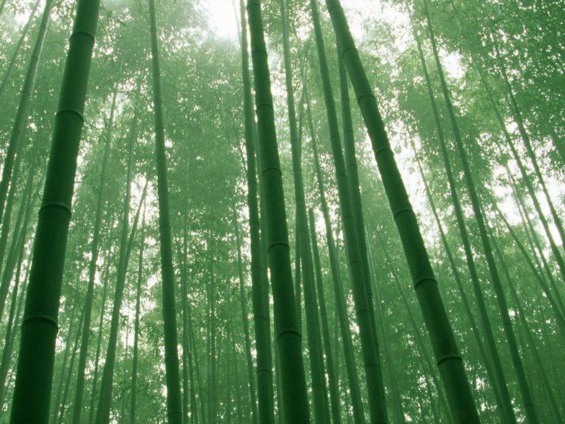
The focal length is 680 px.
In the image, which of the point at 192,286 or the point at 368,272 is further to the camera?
the point at 192,286

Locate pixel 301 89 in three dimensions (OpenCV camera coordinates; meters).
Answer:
(0.15, -1.05, 5.73)

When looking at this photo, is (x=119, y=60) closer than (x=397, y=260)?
Yes

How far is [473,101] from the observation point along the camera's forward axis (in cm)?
619

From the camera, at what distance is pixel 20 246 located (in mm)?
4107

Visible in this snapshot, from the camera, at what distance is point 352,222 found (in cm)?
225

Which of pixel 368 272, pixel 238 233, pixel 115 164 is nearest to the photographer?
pixel 368 272

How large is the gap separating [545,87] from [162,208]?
3782 mm

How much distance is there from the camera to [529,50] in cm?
516

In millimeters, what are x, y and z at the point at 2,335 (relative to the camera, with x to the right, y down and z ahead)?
(-2873, 1253, 6893)

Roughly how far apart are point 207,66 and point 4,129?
1.84 meters

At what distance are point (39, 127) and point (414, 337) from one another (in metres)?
3.61

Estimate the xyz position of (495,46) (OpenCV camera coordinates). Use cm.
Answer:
(158, -125, 516)

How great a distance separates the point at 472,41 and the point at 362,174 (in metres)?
2.31

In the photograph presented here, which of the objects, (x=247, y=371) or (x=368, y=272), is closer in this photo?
(x=368, y=272)

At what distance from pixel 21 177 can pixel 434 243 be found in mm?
4815

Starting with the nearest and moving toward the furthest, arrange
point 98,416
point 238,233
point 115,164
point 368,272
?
point 368,272 < point 98,416 < point 238,233 < point 115,164

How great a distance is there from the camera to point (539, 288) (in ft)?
23.3

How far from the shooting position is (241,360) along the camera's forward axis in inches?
290

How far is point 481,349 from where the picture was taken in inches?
147

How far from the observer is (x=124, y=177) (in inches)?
242

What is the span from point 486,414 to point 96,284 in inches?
154

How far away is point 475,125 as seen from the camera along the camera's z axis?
610 centimetres
